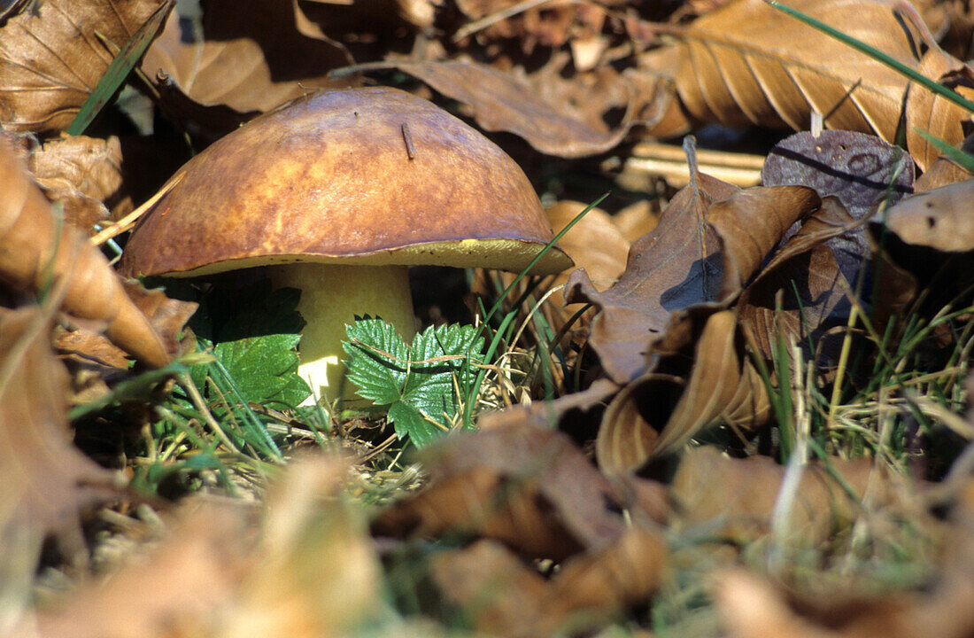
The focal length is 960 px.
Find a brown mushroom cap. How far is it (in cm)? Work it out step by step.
Location: (346, 193)
Edge pixels: (139, 224), (533, 189)
Size in the image = √((533 - 139)² + (224 - 189)²) = 396 px
Actual size ≈ 8.6 cm
Distance from the camera = focal length · actual size / size in the image = 960 · 8.6 / 396 = 20.8 cm
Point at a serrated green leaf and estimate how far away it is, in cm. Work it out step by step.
Location: (413, 373)
Edge pixels: (344, 351), (465, 389)
Size in the image = √((465 - 344)² + (389 - 351)²) = 127 px
Actual size ≈ 3.0 cm
Distance from the camera = focal length · actual size / size in the image = 960 · 3.0 / 127 = 22.7 cm
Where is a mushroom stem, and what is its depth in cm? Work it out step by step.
Location: (341, 310)
Edge pixels: (305, 401), (374, 267)
Size in the image = √((374 - 305)² + (401 - 267)²) = 151 px
Actual size ≈ 3.7 cm
Distance from the camera = focal length · actual size / size in the image = 960 · 3.7 / 151 = 23.5 cm
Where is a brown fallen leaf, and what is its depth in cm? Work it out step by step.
Location: (524, 105)
Edge pixels: (354, 66), (623, 134)
Size in the image = √((623 - 354)² + (134 - 66)²) = 277 px
Actual size ≈ 8.4 cm
Distance from the camera = focal length · actual size / size in the image = 960 · 8.4 / 277 = 29.1 cm
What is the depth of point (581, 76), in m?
0.323
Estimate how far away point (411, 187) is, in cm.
20.7
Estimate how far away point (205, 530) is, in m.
0.134
